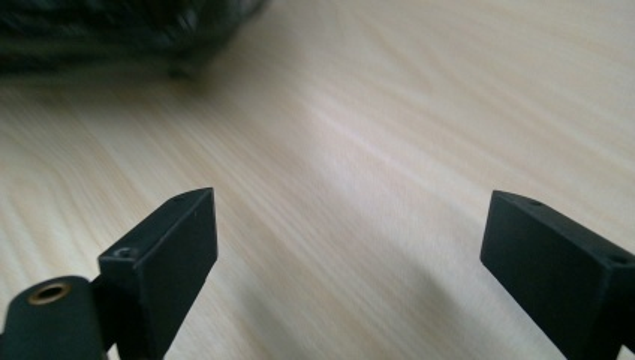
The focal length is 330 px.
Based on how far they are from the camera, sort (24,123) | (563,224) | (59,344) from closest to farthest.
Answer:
(59,344) → (563,224) → (24,123)

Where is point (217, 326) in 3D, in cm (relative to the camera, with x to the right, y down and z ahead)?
(-4.0, 5.9, 13.1)

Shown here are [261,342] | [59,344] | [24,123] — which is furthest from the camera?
[24,123]

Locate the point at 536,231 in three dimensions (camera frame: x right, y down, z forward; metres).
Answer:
(0.052, 0.012, 0.077)

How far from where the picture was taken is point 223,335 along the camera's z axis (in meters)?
0.129

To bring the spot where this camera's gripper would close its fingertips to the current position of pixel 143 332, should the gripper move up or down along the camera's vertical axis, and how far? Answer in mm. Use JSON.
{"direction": "down", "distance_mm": 23}

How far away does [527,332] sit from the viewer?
12.9 centimetres

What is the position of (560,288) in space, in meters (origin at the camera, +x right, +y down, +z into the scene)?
(0.053, 0.024, 0.070)

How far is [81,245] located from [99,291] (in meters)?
0.110

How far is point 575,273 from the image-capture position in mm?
66

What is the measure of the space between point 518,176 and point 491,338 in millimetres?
82

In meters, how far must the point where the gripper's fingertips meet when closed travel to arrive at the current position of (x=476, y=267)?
0.076

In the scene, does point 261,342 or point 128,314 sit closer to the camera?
point 128,314

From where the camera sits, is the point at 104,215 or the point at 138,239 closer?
the point at 138,239

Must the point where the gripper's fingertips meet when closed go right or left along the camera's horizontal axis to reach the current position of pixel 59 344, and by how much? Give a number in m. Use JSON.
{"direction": "left", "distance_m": 0.046}

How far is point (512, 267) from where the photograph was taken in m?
0.085

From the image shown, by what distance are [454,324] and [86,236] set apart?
167mm

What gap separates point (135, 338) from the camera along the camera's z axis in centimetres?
6.3

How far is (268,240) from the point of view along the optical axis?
14.9cm

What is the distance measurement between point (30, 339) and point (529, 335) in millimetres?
154

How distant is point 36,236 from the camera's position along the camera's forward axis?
0.491ft

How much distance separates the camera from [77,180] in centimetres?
16.3

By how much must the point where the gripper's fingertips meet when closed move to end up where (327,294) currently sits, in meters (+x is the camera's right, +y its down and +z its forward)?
(-0.005, 0.042, 0.024)

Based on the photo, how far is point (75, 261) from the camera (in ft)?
0.473

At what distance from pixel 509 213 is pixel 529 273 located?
0.016 metres
